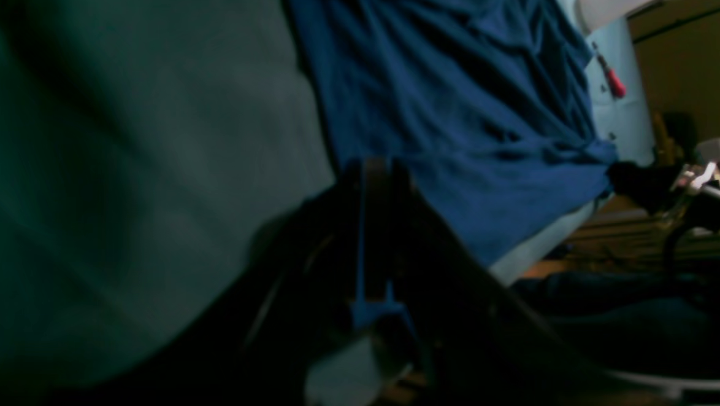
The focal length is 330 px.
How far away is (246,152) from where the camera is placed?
150 mm

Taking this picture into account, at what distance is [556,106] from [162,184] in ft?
1.436

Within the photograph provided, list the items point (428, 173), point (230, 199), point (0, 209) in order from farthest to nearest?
point (428, 173), point (230, 199), point (0, 209)

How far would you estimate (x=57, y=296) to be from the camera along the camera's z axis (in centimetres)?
10.4

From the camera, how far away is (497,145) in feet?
0.947

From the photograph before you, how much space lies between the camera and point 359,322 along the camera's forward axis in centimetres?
17.1

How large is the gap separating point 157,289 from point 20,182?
51 mm

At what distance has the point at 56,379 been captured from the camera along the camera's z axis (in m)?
0.100

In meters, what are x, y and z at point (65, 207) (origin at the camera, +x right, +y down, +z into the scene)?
(-0.094, 0.002, 0.109)

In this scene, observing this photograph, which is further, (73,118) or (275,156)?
(275,156)

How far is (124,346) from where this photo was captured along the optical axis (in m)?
0.111

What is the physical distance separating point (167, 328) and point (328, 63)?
0.148 metres

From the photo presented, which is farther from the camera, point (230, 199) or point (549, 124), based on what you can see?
point (549, 124)

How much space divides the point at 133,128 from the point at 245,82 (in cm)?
5.1

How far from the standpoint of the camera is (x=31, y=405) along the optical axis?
9.6 centimetres

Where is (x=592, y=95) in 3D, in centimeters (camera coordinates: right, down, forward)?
(40.2, -18.6, 56.2)

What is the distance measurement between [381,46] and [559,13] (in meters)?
0.419

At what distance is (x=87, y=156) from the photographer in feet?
0.377

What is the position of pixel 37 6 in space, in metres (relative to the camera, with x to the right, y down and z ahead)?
(-0.106, -0.065, 0.113)

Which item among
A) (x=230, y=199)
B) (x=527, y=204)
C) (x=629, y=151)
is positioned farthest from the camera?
(x=629, y=151)

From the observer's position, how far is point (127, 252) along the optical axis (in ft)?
0.383

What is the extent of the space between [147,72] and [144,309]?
0.088 metres
